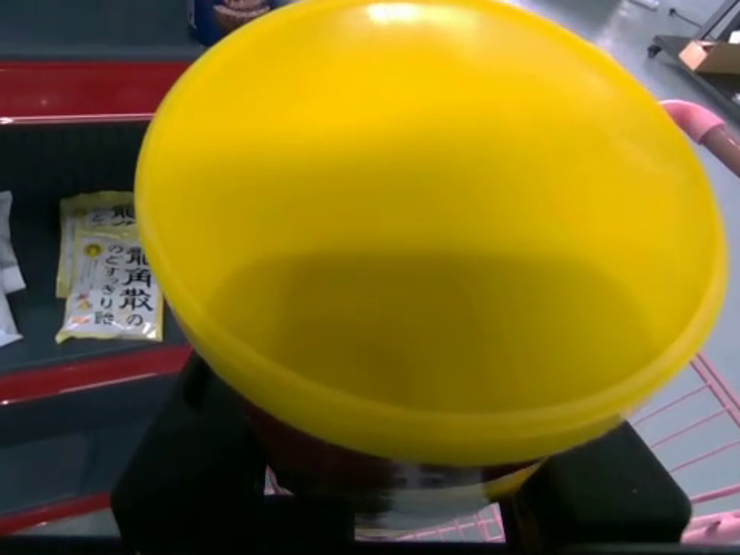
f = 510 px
Q1. how far away is point (726, 99) from point (23, 210)
[1] 1.716 metres [2] 3.069 metres
A1. [2]

Q2. How far away from the viewer does point (23, 210) sit?
[1] 1.260 metres [2] 0.715 metres
A2. [2]

Q3. What distance is point (68, 25) from the camera at?
[1] 0.236 metres [2] 0.501 metres [3] 0.344 metres
A3. [3]

Q4. How far is point (39, 265) from me, looking through this camera?
[1] 0.669 metres [2] 0.314 metres
A4. [1]

Q5. For this image, determine the depth of point (80, 409).
[1] 1.349 metres [2] 0.637 metres [3] 1.964 metres [4] 0.927 metres
A5. [4]

Q6. How far does point (100, 489) lie from the point of view of this shot?
[1] 9.105 metres [2] 0.868 metres [3] 4.159 metres [4] 1.900 metres
A6. [2]

